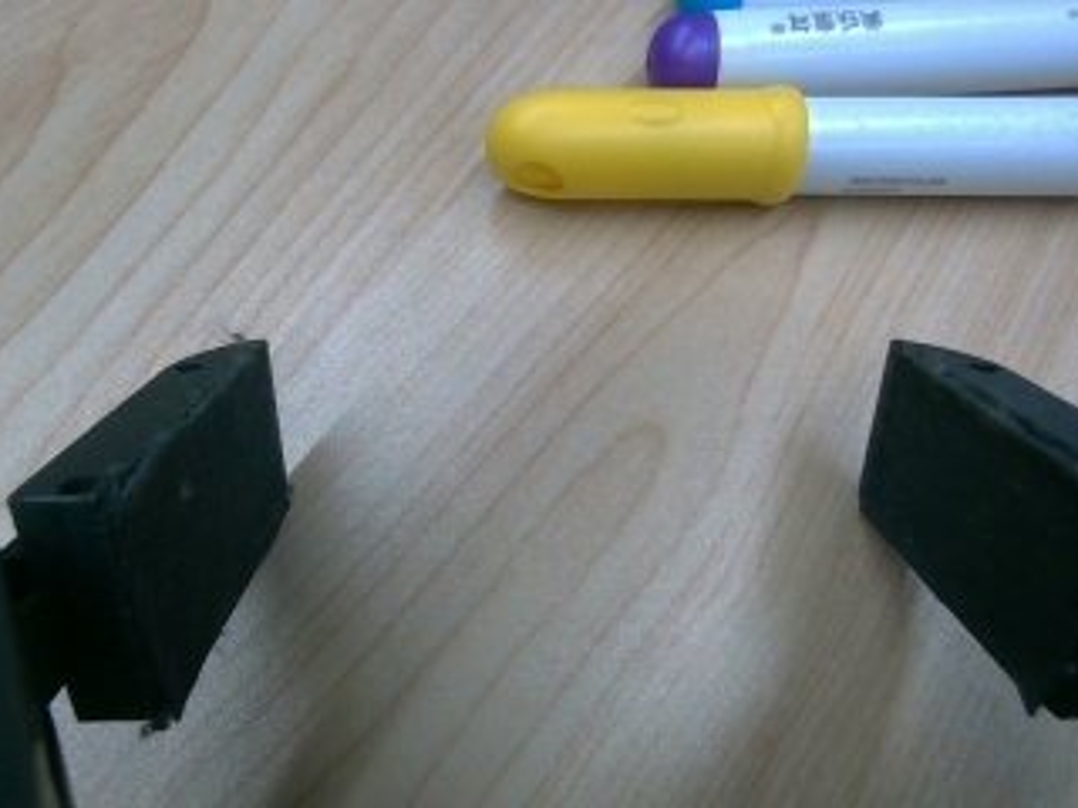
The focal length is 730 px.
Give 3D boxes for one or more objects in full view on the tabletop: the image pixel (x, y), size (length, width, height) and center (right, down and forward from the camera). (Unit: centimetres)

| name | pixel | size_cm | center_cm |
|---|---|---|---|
| yellow marker | [746, 146] | [4.6, 1.3, 1.7] | [1.5, -3.7, 11.3] |

